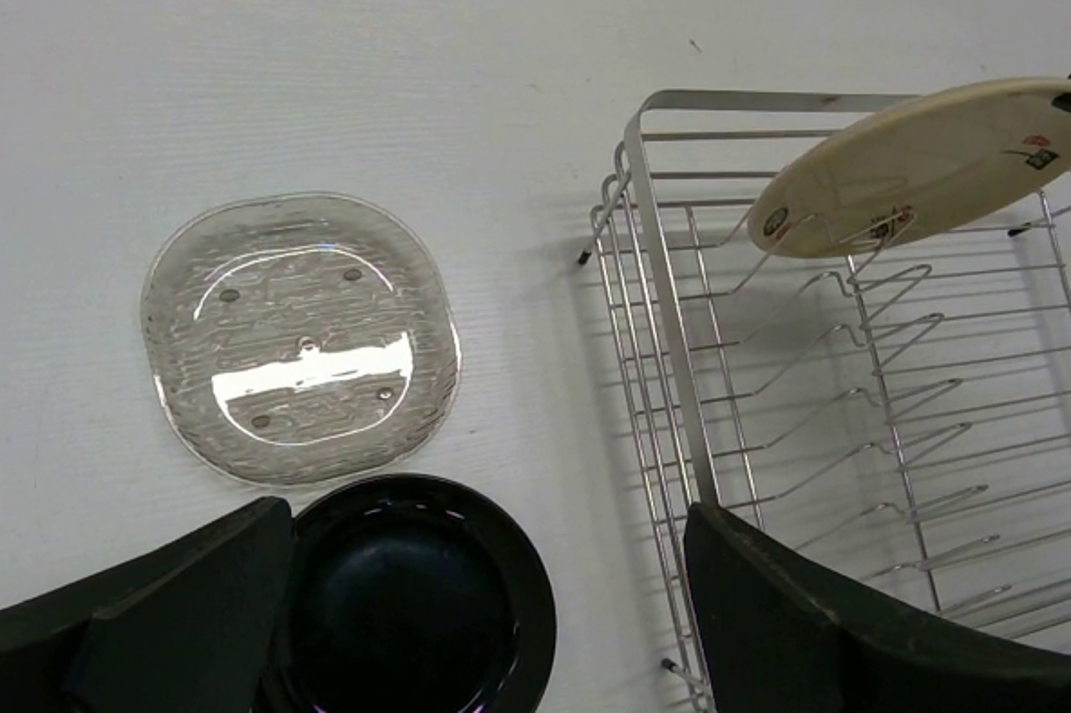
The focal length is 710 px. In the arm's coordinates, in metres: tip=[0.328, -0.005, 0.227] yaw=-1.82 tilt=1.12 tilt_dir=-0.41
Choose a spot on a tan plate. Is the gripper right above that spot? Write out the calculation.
Tan plate: at (939, 160)
Going straight down, the gripper lands at: (368, 558)
Gap right in the picture ≈ 0.232 m
Gap up in the picture ≈ 0.175 m
Picture right, in the arm's axes = (cos(yaw), sin(yaw)) = (cos(-1.82), sin(-1.82)) = (-0.247, -0.969)
Picture up, in the arm's axes = (-sin(yaw), cos(yaw)) = (0.969, -0.247)
Move = gap right × picture right + gap up × picture up = 0.232 × (-0.247, -0.969) + 0.175 × (0.969, -0.247) = (0.112, -0.268) m
Target = tip + move = (0.328, -0.005) + (0.112, -0.268) = (0.440, -0.273) m
Distance to move = √(0.112² + (-0.268)²) = 0.290 m
Lined up (within 0.02 m)? 0.290 ≥ 0.02, so no
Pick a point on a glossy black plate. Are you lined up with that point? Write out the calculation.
Glossy black plate: at (407, 670)
Going straight down, the gripper lands at: (368, 558)
Gap right in the picture ≈ 0.021 m
Gap up in the picture ≈ -0.053 m
Picture right, in the arm's axes = (cos(yaw), sin(yaw)) = (cos(-1.82), sin(-1.82)) = (-0.247, -0.969)
Picture up, in the arm's axes = (-sin(yaw), cos(yaw)) = (0.969, -0.247)
Move = gap right × picture right + gap up × picture up = 0.021 × (-0.247, -0.969) + (-0.053) × (0.969, -0.247) = (-0.057, -0.007) m
Target = tip + move = (0.328, -0.005) + (-0.057, -0.007) = (0.271, -0.012) m
Distance to move = √((-0.057)² + (-0.007)²) = 0.057 m
Lined up (within 0.02 m)? 0.057 ≥ 0.02, so no
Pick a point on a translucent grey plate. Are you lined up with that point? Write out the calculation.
Translucent grey plate: at (303, 341)
Going straight down, the gripper lands at: (368, 558)
Gap right in the picture ≈ -0.037 m
Gap up in the picture ≈ 0.109 m
Picture right, in the arm's axes = (cos(yaw), sin(yaw)) = (cos(-1.82), sin(-1.82)) = (-0.247, -0.969)
Picture up, in the arm's axes = (-sin(yaw), cos(yaw)) = (0.969, -0.247)
Move = gap right × picture right + gap up × picture up = -0.037 × (-0.247, -0.969) + 0.109 × (0.969, -0.247) = (0.115, 0.009) m
Target = tip + move = (0.328, -0.005) + (0.115, 0.009) = (0.443, 0.004) m
Distance to move = √(0.115² + 0.009²) = 0.115 m
Lined up (within 0.02 m)? 0.115 ≥ 0.02, so no
